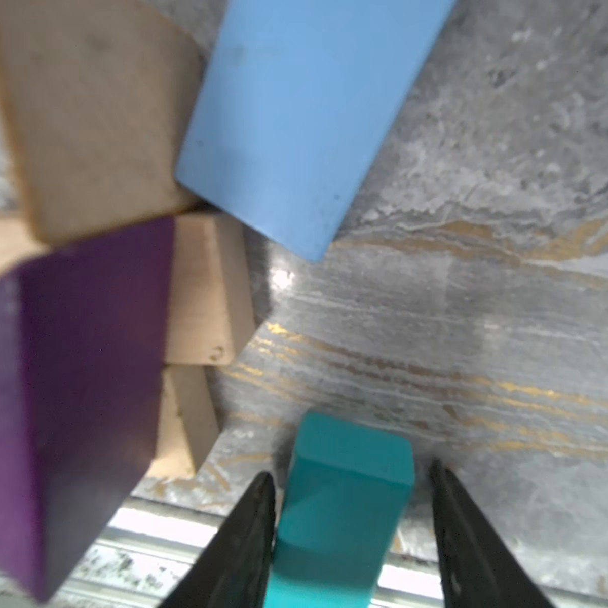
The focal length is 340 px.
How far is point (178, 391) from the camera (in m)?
0.072
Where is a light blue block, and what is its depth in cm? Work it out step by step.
Pixel: (314, 66)
Edges: (216, 45), (386, 132)
Size in pixels = sqrt((386 - 216)**2 + (132 - 45)**2) = 191 px
Real size ~ 3.0 cm
Distance from the camera = focal length * real size / size in pixels = 340 * 3.0 / 191 = 5.3 cm
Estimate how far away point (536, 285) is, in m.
0.073
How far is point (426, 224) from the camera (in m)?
0.071
